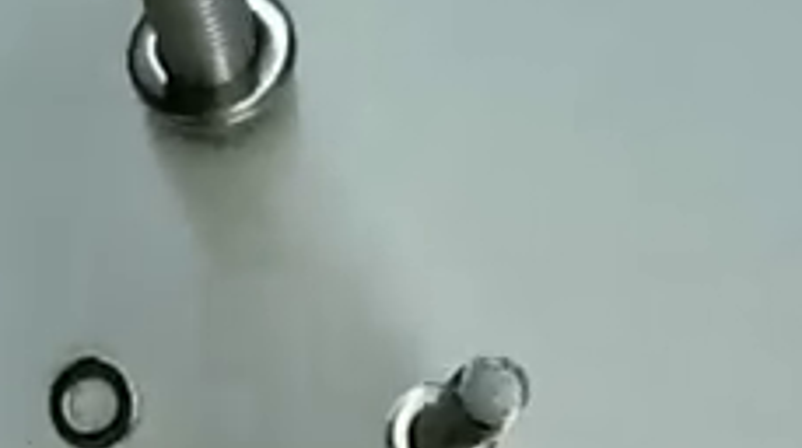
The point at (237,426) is 0.0 cm above the tabletop.
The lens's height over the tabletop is 14.5 cm.
